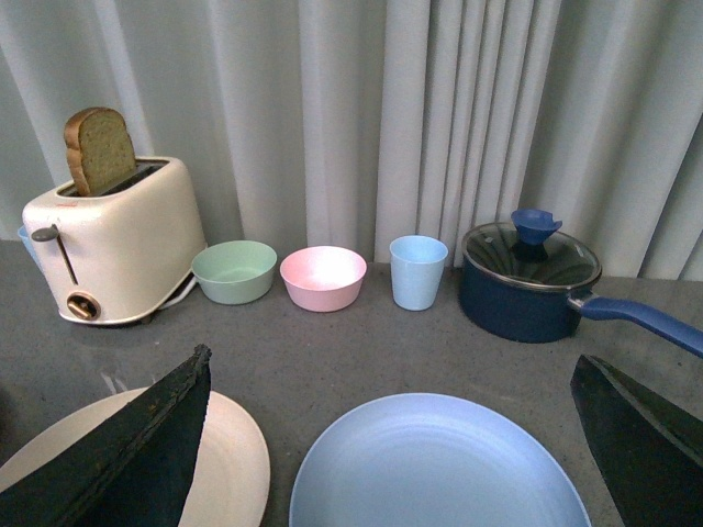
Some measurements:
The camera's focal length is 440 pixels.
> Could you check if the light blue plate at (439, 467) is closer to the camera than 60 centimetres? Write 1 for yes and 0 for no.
1
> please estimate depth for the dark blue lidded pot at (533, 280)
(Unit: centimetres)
49.1
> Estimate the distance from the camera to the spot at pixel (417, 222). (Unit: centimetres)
65.1
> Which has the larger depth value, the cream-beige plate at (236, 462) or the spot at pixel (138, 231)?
spot at pixel (138, 231)
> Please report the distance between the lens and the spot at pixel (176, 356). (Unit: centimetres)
50.3
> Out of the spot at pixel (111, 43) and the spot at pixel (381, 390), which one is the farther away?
spot at pixel (111, 43)
